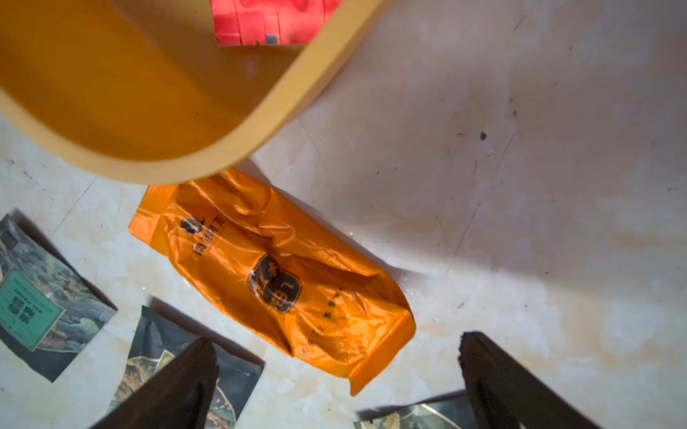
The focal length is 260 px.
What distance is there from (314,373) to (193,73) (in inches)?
6.53

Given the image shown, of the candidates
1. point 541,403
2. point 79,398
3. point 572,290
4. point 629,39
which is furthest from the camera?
point 79,398

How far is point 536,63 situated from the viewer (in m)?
0.112

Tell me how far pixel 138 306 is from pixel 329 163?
145 millimetres

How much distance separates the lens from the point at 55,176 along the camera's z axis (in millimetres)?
142

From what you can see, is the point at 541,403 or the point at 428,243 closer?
the point at 541,403

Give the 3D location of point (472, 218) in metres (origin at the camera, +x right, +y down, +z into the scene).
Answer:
(0.063, 0.002, 0.130)

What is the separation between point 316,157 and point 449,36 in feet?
0.247

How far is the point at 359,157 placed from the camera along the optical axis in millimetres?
127

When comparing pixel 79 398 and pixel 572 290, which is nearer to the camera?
pixel 572 290

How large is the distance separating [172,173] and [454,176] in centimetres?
11.4

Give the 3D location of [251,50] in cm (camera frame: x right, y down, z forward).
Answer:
(-4.3, -7.1, 11.8)

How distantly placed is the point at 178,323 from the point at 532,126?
0.213m

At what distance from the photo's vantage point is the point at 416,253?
137 mm

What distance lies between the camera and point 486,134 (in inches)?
4.72

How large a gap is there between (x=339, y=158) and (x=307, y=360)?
97 mm

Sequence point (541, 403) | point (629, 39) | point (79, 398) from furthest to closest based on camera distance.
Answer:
point (79, 398) > point (629, 39) > point (541, 403)

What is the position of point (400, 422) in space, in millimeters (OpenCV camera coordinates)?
(34, 116, 161)

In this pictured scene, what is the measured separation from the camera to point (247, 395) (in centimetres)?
16.4

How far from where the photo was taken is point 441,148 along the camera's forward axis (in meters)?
0.123

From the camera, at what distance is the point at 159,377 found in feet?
0.247

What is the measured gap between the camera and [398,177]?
0.419 ft
